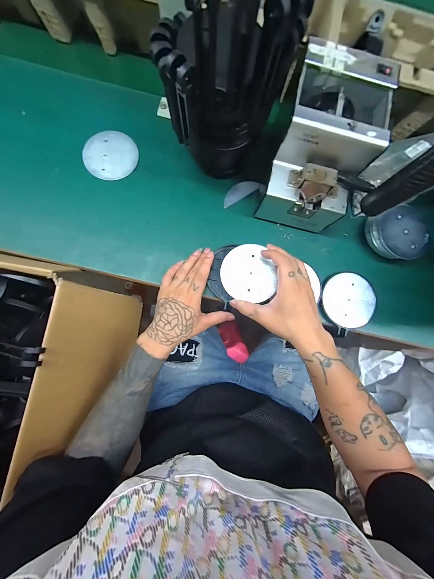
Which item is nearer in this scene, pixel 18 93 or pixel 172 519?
pixel 172 519

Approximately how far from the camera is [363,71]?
269 mm

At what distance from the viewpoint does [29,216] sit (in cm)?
37.8

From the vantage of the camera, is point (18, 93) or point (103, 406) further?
point (18, 93)

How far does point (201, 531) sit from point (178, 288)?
272mm

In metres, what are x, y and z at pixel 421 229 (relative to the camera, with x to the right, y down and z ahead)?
(0.357, -0.105, 0.379)

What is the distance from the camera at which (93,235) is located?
0.375m

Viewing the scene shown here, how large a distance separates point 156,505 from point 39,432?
0.658 ft

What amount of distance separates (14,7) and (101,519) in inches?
31.38

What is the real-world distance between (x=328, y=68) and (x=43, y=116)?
1.526 ft

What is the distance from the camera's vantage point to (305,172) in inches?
11.87

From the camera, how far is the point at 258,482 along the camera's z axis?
27.8cm

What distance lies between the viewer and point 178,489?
8.95 inches

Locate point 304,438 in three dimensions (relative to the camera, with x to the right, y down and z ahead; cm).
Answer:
(16.0, 27.3, 39.8)

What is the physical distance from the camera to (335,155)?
30.7cm

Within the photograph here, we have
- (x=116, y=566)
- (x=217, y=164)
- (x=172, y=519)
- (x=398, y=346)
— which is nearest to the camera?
(x=116, y=566)

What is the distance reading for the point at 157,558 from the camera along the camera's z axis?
168 mm

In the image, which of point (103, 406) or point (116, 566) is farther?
point (103, 406)

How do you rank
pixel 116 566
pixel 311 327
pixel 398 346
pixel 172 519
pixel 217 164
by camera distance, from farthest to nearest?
1. pixel 398 346
2. pixel 217 164
3. pixel 311 327
4. pixel 172 519
5. pixel 116 566

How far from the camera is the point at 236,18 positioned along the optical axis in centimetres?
17.3

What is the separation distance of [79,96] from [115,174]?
6.75 inches

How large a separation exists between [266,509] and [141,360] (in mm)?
233

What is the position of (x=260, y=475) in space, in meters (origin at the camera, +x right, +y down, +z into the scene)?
(0.063, 0.272, 0.318)
